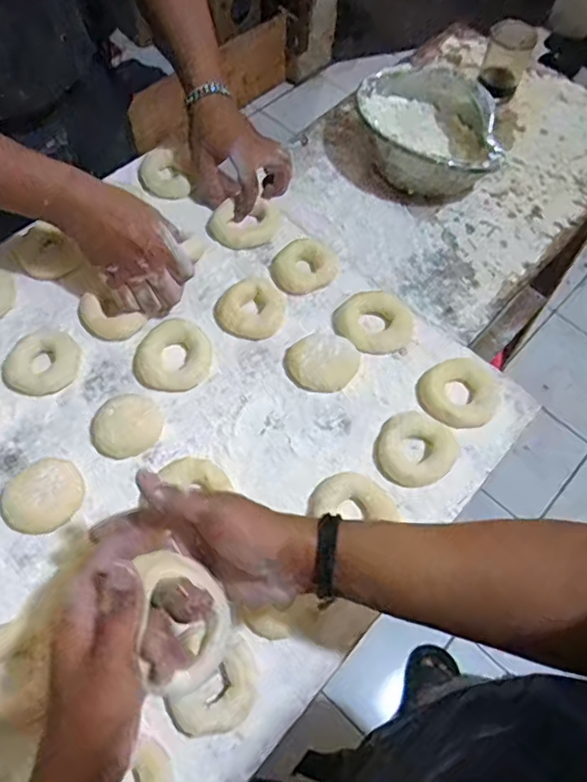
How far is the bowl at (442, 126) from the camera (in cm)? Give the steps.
Endpoints: (357, 110), (495, 110)
True span: about 18.7 cm
Apparent span = 495 - 357 = 138 px
Focal length: about 600 px
Depth = focal length * true span / apparent span = 600 * 18.7 / 138 = 81.3 cm
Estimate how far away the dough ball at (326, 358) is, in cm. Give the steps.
Endpoints: (283, 362), (360, 362)
True span: about 8.0 cm
Apparent span = 360 - 283 = 77 px
Depth = focal length * true span / apparent span = 600 * 8.0 / 77 = 62.3 cm
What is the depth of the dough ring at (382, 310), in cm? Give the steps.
Endpoints: (331, 321), (414, 321)
True span: about 9.0 cm
Apparent span = 414 - 331 = 83 px
Depth = focal length * true span / apparent span = 600 * 9.0 / 83 = 65.1 cm
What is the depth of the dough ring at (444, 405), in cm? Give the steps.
Endpoints: (415, 393), (499, 393)
True span: about 8.6 cm
Apparent span = 499 - 415 = 84 px
Depth = focal length * true span / apparent span = 600 * 8.6 / 84 = 61.4 cm
